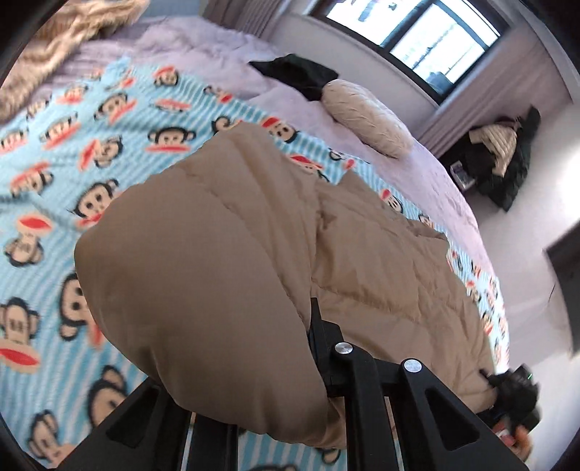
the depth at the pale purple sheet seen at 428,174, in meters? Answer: Roughly 0.802 meters.
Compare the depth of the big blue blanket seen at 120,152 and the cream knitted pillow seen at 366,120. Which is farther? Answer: The cream knitted pillow is deeper.
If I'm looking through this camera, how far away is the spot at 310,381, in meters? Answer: Its depth is about 0.064 meters.
